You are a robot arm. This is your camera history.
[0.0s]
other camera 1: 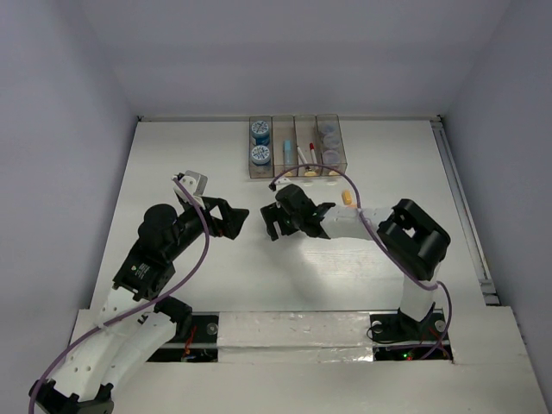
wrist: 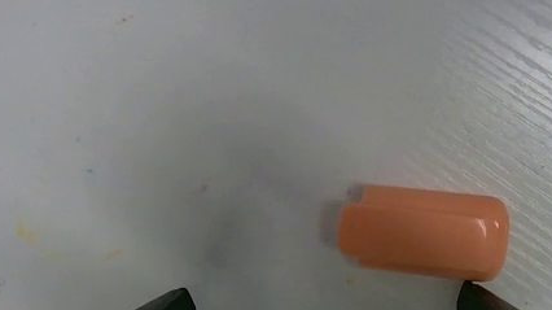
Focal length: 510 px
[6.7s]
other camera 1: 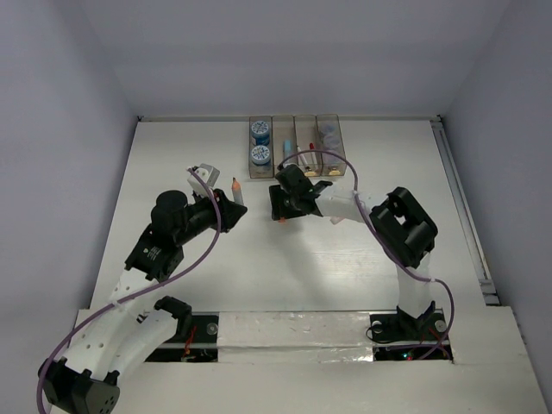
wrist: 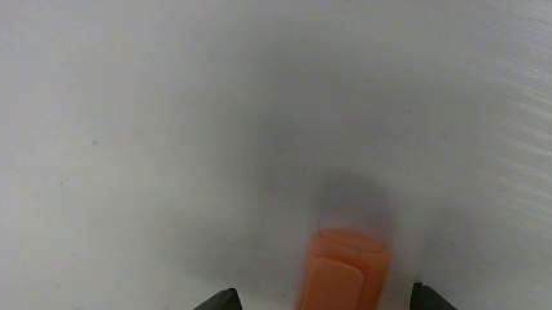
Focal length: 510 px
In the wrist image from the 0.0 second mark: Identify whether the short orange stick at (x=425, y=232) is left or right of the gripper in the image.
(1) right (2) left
1
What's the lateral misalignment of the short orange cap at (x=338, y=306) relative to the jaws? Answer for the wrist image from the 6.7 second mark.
Right: 0.004 metres
